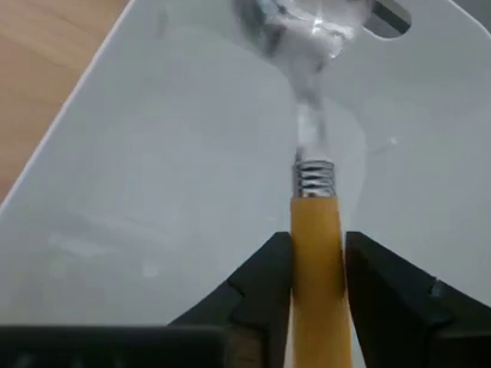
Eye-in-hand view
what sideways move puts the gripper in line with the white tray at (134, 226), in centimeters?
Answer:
left 6.9
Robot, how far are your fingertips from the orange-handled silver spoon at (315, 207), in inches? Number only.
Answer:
0.6
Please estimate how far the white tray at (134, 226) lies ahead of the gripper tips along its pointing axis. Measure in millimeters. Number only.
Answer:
42
